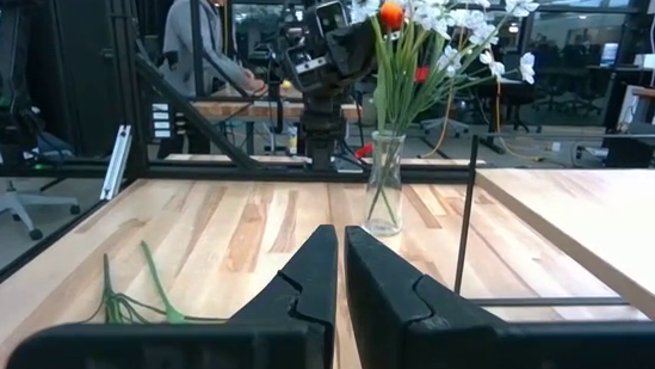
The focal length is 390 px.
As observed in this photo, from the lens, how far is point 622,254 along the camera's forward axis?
0.729 feet

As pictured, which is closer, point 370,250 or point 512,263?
point 370,250

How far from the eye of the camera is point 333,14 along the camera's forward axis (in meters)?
0.528

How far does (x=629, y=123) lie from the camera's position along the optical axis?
3499 mm

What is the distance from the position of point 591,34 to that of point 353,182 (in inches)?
170.40

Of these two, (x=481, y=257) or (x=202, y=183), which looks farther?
(x=202, y=183)

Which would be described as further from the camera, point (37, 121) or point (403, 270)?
point (37, 121)

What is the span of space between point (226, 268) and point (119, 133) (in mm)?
411

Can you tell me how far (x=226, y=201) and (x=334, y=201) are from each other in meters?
0.185

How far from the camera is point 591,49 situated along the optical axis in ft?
12.814

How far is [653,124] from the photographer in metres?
3.231

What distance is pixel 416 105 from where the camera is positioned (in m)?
0.475

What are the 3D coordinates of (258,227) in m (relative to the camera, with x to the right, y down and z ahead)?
(-0.102, 0.062, 0.567)

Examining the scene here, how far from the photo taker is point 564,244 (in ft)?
0.808

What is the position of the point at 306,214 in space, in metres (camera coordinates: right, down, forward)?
(-0.035, 0.047, 0.621)

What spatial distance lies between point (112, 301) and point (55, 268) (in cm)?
11.6

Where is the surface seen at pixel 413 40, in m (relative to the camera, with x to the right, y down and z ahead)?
(0.100, -0.169, 0.456)

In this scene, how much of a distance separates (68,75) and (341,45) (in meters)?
3.464

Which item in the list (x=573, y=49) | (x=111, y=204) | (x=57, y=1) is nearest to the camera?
(x=111, y=204)

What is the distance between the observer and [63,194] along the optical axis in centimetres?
263.5

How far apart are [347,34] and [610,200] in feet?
1.086

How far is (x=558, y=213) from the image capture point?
279 mm

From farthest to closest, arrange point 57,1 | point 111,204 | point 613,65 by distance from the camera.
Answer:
point 613,65 > point 57,1 > point 111,204
